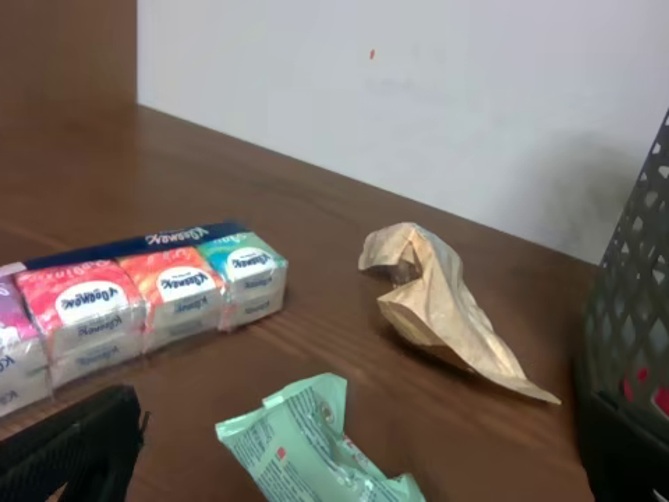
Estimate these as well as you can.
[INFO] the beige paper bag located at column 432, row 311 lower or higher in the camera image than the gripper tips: higher
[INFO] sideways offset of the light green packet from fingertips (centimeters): left by 4
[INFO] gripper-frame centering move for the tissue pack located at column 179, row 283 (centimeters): left by 12 / down by 8
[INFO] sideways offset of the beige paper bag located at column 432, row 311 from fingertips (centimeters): right by 6
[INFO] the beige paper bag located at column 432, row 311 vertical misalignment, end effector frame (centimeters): down by 12
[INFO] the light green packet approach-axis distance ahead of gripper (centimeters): 10
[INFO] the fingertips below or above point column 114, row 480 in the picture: above
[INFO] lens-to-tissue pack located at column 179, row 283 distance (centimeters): 29
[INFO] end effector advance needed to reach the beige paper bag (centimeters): 22
